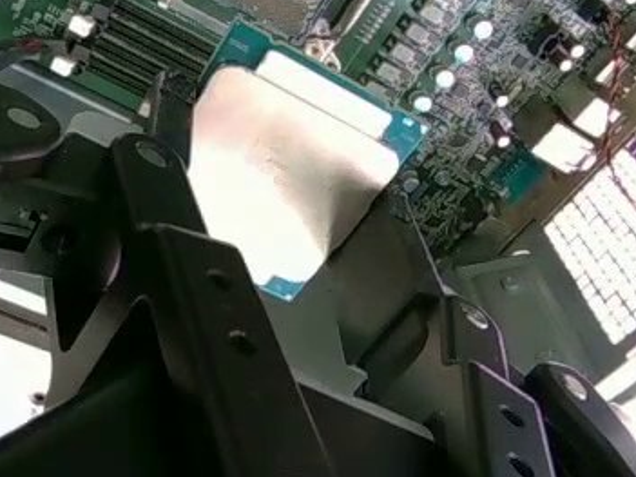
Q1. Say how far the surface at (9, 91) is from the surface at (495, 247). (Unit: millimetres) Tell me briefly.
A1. 289 mm

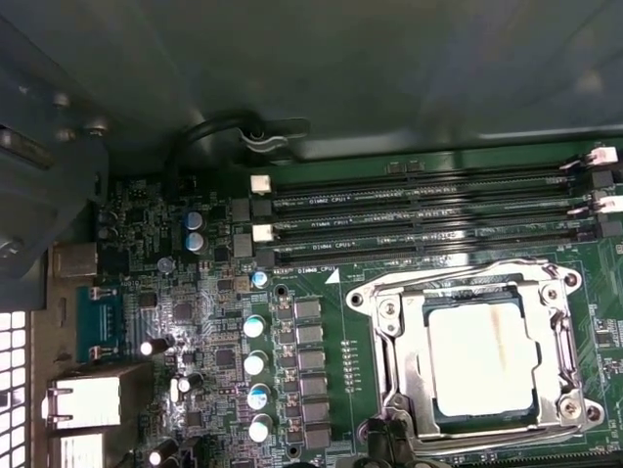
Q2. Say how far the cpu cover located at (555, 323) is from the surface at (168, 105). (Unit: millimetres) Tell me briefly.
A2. 171 mm

